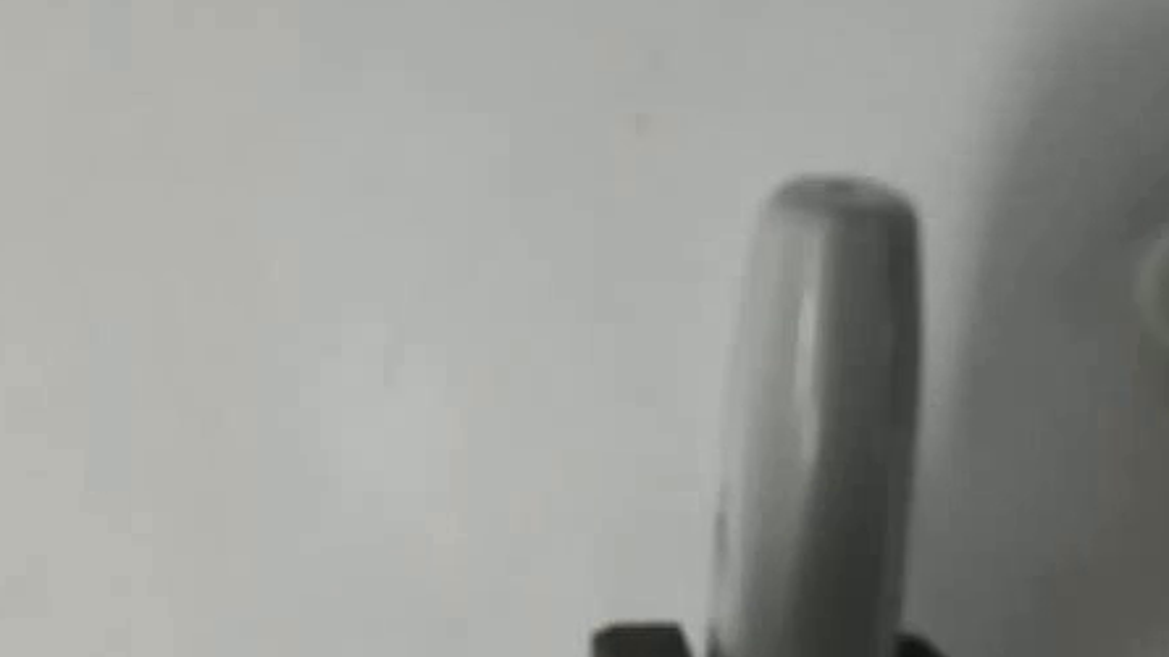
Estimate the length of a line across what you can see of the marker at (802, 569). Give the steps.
Actual span ≈ 1.4 cm
Endpoints: (714, 561), (902, 580)
Span in the image = sqrt((902 - 714)^2 + (580 - 561)^2) = 189 px
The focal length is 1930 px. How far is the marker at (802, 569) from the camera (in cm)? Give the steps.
Distance = focal length * actual span / span in the image = 1930 * 1.4 / 189 = 14.3 cm
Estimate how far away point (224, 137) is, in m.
0.171
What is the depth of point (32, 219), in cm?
17.5
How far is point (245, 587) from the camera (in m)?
0.185
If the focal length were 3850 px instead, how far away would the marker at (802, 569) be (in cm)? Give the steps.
Distance = focal length * actual span / span in the image = 3850 * 1.4 / 189 = 28.5 cm
